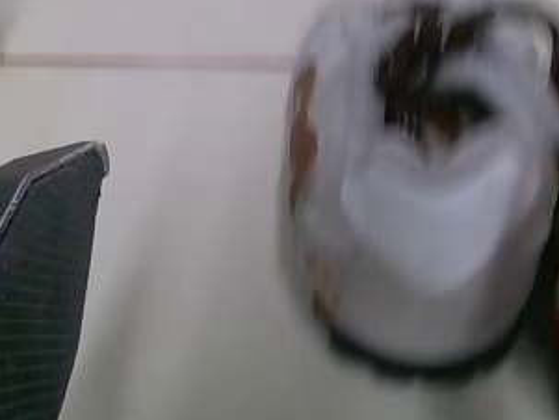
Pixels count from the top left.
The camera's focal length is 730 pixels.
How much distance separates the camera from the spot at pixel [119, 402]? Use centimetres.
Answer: About 16.7 cm.
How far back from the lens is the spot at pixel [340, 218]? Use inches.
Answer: About 5.7 in.
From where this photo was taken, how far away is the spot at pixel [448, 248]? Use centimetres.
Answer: About 13.8 cm.
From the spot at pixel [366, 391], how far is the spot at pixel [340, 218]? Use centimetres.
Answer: About 4.4 cm.
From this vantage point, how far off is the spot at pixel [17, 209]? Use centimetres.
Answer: About 7.4 cm.
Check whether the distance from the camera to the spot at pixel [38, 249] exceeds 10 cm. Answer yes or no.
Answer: No.
